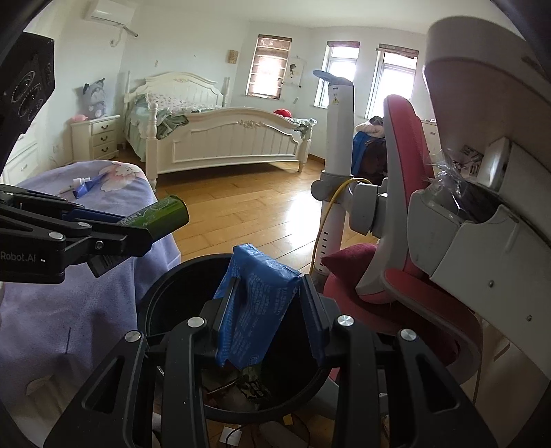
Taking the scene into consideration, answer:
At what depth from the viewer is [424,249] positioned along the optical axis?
0.421ft

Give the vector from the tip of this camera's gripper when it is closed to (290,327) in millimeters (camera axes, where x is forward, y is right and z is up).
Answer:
(222, 36, -139)

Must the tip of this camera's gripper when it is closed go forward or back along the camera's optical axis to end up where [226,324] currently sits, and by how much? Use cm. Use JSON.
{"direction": "back", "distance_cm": 5.0}

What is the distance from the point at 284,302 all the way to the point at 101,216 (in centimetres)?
13.3

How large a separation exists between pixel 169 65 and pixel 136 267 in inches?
144.87

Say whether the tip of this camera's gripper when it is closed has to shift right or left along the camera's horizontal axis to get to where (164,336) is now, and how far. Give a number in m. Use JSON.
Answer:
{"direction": "left", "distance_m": 0.042}

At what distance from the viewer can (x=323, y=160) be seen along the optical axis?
3.31 m

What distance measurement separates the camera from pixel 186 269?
1.027ft

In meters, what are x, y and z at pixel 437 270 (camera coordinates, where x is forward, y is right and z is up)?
(0.122, 0.127, -0.031)

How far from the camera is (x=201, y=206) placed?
1402mm

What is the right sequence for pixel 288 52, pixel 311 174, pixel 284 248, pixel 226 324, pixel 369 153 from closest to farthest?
pixel 226 324, pixel 284 248, pixel 369 153, pixel 311 174, pixel 288 52

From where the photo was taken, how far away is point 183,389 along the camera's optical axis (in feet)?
0.14

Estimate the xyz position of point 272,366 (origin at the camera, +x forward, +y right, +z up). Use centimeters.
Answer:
(40.2, 0.6, -30.4)

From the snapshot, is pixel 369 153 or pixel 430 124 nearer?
pixel 430 124

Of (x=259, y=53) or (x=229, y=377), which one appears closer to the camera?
(x=229, y=377)

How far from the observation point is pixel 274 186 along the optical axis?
6.439ft

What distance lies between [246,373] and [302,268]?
26.89 inches

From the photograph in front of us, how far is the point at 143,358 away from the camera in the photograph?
0.06 meters

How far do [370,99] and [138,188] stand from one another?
3.34 metres

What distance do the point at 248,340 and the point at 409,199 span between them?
240 millimetres

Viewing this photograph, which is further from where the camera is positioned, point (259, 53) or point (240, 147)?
point (259, 53)

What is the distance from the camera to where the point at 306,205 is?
5.648 ft

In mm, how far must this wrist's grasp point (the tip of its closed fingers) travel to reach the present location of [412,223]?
113

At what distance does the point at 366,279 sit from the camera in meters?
0.34

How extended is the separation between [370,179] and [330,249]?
79.54 inches

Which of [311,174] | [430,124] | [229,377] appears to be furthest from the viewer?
[311,174]

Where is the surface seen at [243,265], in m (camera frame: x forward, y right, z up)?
(0.117, -0.015, -0.020)
